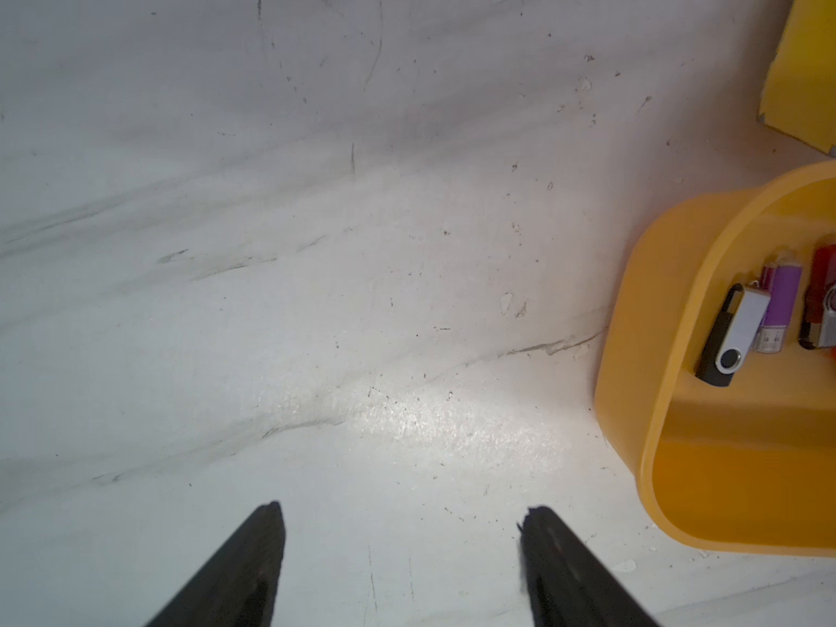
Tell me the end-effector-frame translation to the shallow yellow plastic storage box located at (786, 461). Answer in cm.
The gripper should go 24.3 centimetres right, 9.4 centimetres down and 10.8 centimetres forward.
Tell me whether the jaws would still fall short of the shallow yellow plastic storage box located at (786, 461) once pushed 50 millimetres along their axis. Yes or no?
yes
